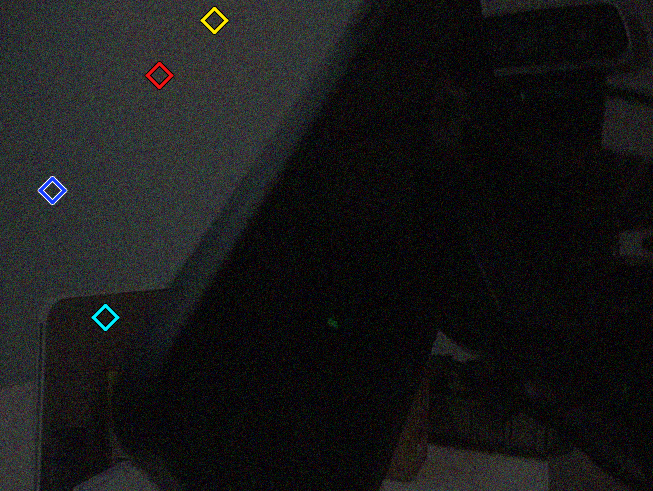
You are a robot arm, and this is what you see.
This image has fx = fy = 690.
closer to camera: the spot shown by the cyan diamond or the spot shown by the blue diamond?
spot shown by the cyan diamond

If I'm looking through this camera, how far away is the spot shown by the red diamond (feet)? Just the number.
8.2

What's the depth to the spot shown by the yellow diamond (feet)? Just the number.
7.9

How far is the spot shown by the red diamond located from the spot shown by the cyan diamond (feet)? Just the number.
5.3

